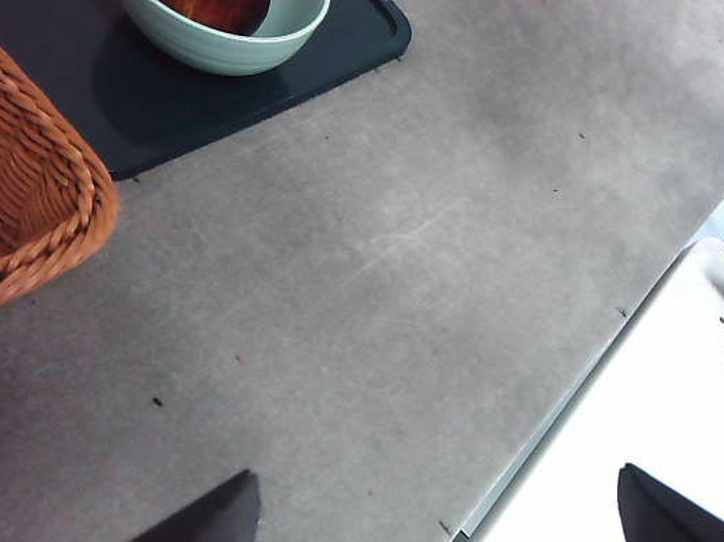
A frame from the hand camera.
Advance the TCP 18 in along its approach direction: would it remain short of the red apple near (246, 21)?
No
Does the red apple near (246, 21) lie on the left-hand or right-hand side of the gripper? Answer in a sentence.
To reach the red apple near (246, 21), the hand has to go left.
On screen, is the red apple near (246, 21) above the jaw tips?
Yes.
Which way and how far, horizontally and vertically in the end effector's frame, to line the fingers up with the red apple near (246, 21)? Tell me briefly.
Move the gripper 4.4 in left and 4.4 in up.
